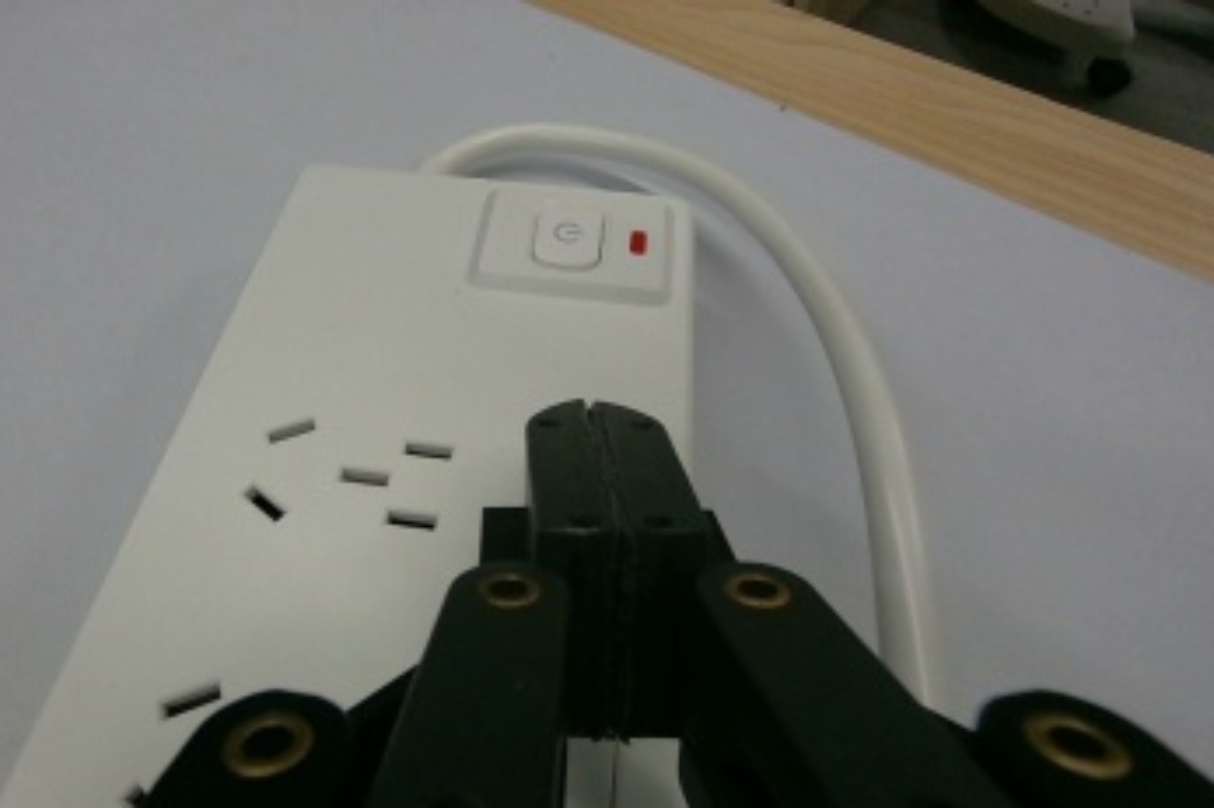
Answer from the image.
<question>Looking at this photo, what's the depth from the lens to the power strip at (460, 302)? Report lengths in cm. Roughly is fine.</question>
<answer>14 cm</answer>
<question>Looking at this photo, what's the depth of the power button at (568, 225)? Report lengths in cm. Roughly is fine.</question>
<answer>15 cm</answer>
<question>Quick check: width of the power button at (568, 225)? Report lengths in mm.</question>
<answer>12 mm</answer>
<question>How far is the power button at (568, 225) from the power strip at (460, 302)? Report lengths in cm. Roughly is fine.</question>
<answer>3 cm</answer>
